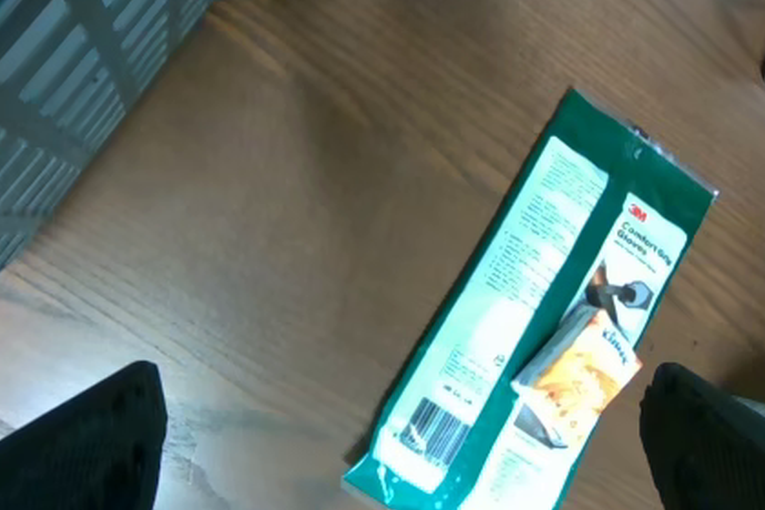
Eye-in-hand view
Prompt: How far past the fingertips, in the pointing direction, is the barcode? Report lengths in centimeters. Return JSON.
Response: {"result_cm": 18.5}

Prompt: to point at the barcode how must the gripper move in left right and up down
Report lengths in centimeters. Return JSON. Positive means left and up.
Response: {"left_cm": -1.6, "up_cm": -22.4}

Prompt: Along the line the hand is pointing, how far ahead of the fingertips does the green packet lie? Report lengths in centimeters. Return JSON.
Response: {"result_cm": 29.5}

